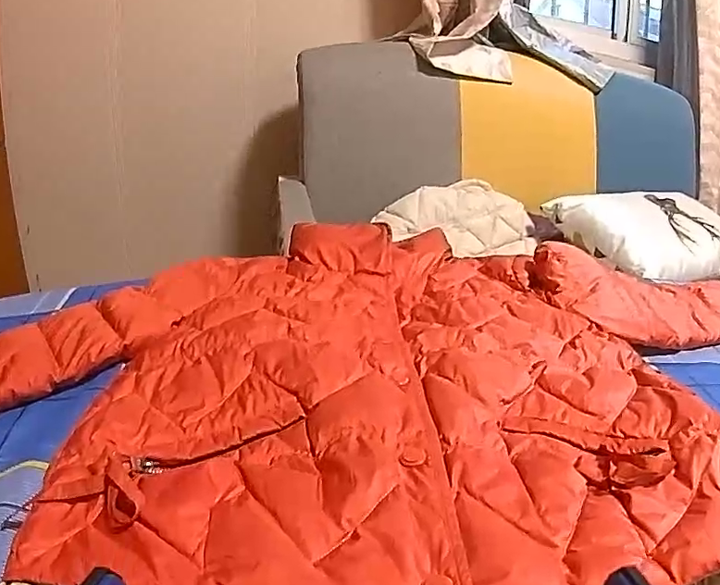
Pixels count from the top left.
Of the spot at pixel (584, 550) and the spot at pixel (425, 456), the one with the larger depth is the spot at pixel (425, 456).
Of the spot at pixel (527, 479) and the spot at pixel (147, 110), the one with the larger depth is the spot at pixel (147, 110).
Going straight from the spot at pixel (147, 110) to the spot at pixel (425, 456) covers 1.50 metres.
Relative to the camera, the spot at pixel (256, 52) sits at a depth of 1.52 metres.
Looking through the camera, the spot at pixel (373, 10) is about 1.49 metres away.
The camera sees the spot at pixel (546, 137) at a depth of 1.37 metres.
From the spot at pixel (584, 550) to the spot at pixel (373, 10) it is 1.54 metres.
